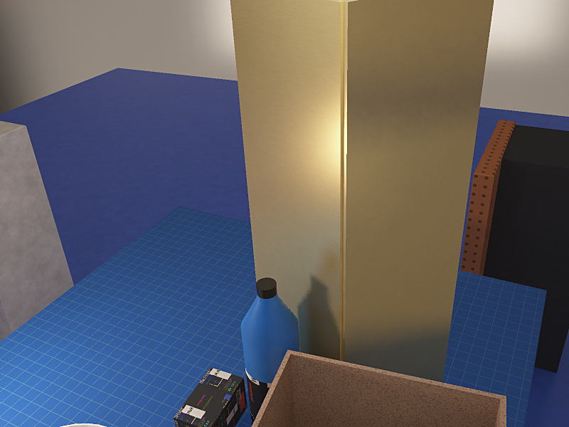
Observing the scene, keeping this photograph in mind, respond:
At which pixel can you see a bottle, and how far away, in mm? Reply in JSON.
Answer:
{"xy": [266, 340], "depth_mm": 806}

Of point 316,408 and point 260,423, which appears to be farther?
point 316,408

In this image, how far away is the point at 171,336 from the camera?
117.1cm

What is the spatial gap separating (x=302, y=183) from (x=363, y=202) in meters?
0.092

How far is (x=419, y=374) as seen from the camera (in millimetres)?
971

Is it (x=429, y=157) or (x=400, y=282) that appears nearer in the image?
(x=429, y=157)

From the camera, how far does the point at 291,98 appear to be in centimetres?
70.4

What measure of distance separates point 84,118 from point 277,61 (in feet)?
15.644

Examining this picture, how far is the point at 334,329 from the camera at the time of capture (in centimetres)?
80.7

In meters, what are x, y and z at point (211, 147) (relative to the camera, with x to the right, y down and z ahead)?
(-0.570, -0.515, 4.334)

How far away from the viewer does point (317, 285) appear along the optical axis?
80.8 centimetres

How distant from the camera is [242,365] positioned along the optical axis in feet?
3.577

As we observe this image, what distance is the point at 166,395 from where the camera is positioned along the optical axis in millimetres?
1034

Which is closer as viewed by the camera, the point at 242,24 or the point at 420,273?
the point at 242,24

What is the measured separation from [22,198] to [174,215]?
2.119ft

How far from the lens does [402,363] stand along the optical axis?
920 millimetres

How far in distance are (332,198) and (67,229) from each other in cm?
299.2

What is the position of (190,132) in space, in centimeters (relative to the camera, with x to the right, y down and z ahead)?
(-78.1, -67.4, 462.9)
